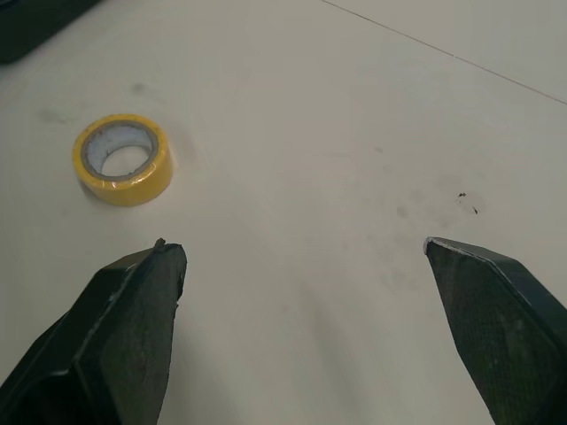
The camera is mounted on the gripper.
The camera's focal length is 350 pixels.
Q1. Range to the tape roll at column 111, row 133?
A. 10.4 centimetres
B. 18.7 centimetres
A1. B. 18.7 centimetres

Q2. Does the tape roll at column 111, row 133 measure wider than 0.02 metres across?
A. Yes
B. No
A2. A. Yes

